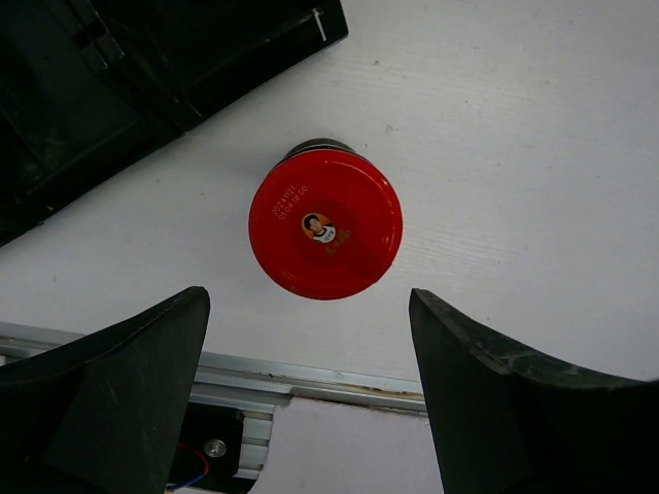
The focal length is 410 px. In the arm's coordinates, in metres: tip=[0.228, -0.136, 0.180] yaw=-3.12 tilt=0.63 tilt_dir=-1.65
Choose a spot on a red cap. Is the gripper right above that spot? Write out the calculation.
Red cap: at (324, 220)
Where the gripper would land: (305, 273)
Gap right in the image ≈ 0.009 m
Gap up in the image ≈ 0.024 m
Image right, in the arm's axes = (cos(yaw), sin(yaw)) = (cos(-3.12), sin(-3.12)) = (-1.000, -0.022)
Image up, in the arm's axes = (-sin(yaw), cos(yaw)) = (0.022, -1.000)
Move = gap right × image right + gap up × image up = 0.009 × (-1.000, -0.022) + 0.024 × (0.022, -1.000) = (-0.008, -0.024) m
Target = tip + move = (0.228, -0.136) + (-0.008, -0.024) = (0.220, -0.160) m
Length of the move = √((-0.008)² + (-0.024)²) = 0.025 m
Lined up (within 0.02 m)? 0.025 ≥ 0.02, so no
